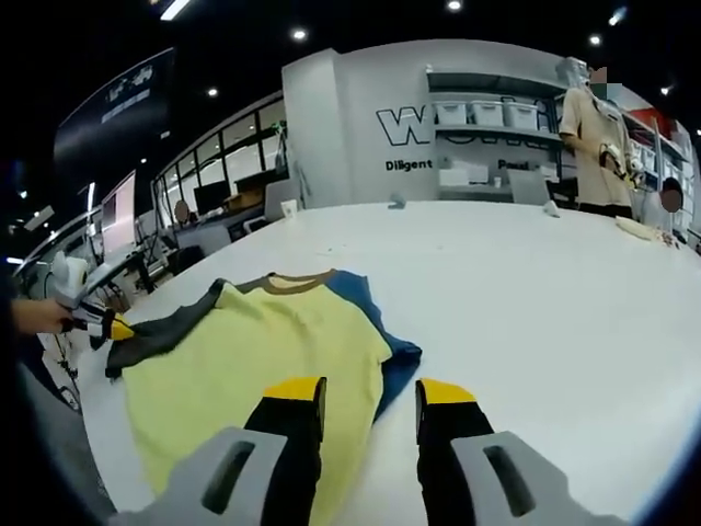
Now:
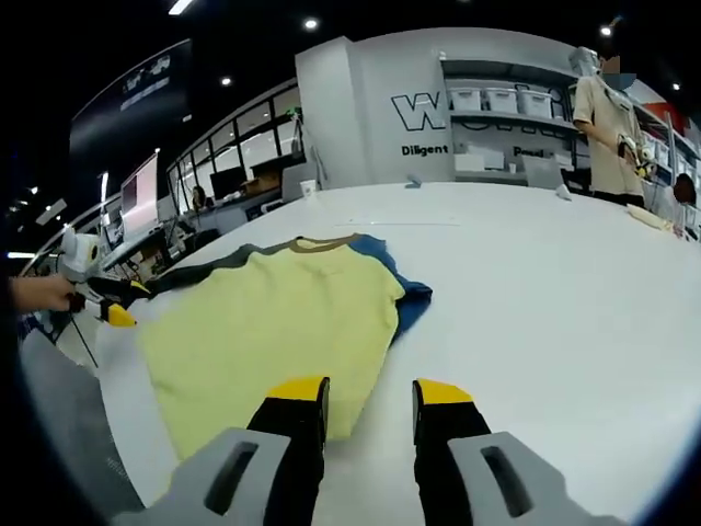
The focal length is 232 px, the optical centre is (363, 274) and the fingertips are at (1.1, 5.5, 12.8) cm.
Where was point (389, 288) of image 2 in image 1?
[374, 347]
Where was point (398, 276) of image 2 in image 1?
[382, 331]
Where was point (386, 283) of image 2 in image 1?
[369, 339]
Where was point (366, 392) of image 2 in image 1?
[353, 464]
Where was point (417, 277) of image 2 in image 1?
[404, 329]
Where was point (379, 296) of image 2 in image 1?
[362, 356]
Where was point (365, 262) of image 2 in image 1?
[345, 308]
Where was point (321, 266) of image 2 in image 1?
[296, 313]
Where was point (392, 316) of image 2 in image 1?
[377, 382]
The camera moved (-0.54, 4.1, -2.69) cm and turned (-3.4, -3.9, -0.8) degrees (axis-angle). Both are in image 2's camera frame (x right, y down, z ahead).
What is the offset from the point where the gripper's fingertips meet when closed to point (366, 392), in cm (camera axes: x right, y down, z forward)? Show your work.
Same point in image 1: (353, 464)
Lens distortion: too large to triangulate
Estimated depth ≈ 13.8 cm
Right of the camera ≈ 0.2 cm
Down from the camera ≈ 7.8 cm
From the fingertips = (right, down, depth) - fingertips = (0.2, 7.8, 13.8) - (1.1, 5.5, 12.8) = (-0.9, 2.3, 1.0) cm
Is that point where the fingertips would close? no
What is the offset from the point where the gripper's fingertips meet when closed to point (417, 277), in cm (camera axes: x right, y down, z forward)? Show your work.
Same point in image 1: (404, 329)
Lens distortion: small
With the camera's turn undone = (404, 329) rotated by (3.4, 3.9, 0.8) degrees = (419, 316)
Parallax in y = 316 - 277 = 39 px
Pixels from centre = 316 - 274 = 42 px
Depth = (focal length · move down - pixels from centre · move ahead) / parallax = (232 · 4.1 - 42 · (-2.69)) / 39 = (951.2 - (-112.98)) / 39 = 1064.18 / 39 = 27.3 cm
Right of the camera ≈ 6.5 cm
Down from the camera ≈ 0.4 cm
From the fingertips = (right, down, depth) - fingertips = (6.5, 0.4, 27.3) - (1.1, 5.5, 12.8) = (5.4, -5.1, 14.5) cm
Is that point where the fingertips would close? no
